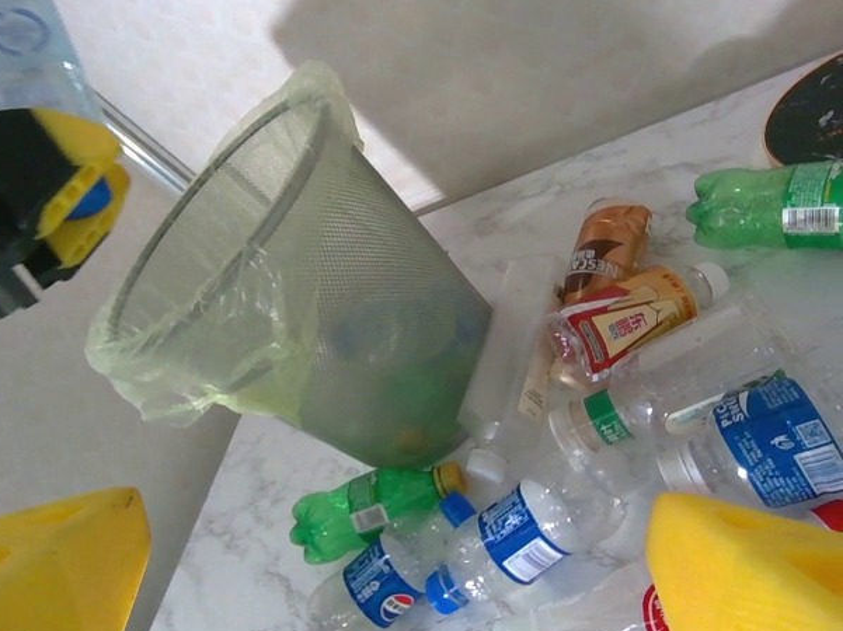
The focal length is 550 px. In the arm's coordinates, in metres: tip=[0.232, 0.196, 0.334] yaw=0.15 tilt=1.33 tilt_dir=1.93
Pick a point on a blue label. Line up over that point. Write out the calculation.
Blue label: pixel (776, 435)
Spot straight below the gripper: below the picture
Error right in the picture ≈ 0.053 m
Error up in the picture ≈ 0.128 m
Picture right, in the arm's axes = (cos(yaw), sin(yaw)) = (cos(0.15), sin(0.15)) = (0.989, 0.149)
Picture up, in the arm's axes = (-sin(yaw), cos(yaw)) = (-0.149, 0.989)
Move = error right × picture right + error up × picture up = 0.053 × (0.989, 0.149) + 0.128 × (-0.149, 0.989) = (0.033, 0.134) m
New position = tip + move = (0.232, 0.196) + (0.033, 0.134) = (0.265, 0.330) m
Distance to move = √(0.033² + 0.134²) = 0.138 m
Lined up already (within 0.02 m)? 0.138 ≥ 0.02, so no
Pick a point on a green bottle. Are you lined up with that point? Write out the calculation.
Green bottle: pixel (784, 208)
Spot straight below the gripper: below the picture
Error right in the picture ≈ 0.128 m
Error up in the picture ≈ 0.280 m
Picture right, in the arm's axes = (cos(yaw), sin(yaw)) = (cos(0.15), sin(0.15)) = (0.989, 0.149)
Picture up, in the arm's axes = (-sin(yaw), cos(yaw)) = (-0.149, 0.989)
Move = error right × picture right + error up × picture up = 0.128 × (0.989, 0.149) + 0.280 × (-0.149, 0.989) = (0.085, 0.296) m
New position = tip + move = (0.232, 0.196) + (0.085, 0.296) = (0.317, 0.492) m
Distance to move = √(0.085² + 0.296²) = 0.308 m
Lined up (within 0.02 m)? 0.308 ≥ 0.02, so no
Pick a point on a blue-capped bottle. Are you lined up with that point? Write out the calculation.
Blue-capped bottle: pixel (358, 603)
Spot straight below the gripper: below the picture
Error right in the picture ≈ -0.255 m
Error up in the picture ≈ 0.111 m
Picture right, in the arm's axes = (cos(yaw), sin(yaw)) = (cos(0.15), sin(0.15)) = (0.989, 0.149)
Picture up, in the arm's axes = (-sin(yaw), cos(yaw)) = (-0.149, 0.989)
Move = error right × picture right + error up × picture up = -0.255 × (0.989, 0.149) + 0.111 × (-0.149, 0.989) = (-0.269, 0.072) m
New position = tip + move = (0.232, 0.196) + (-0.269, 0.072) = (-0.037, 0.268) m
Distance to move = √((-0.269)² + 0.072²) = 0.278 m
Lined up (within 0.02 m)? 0.278 ≥ 0.02, so no
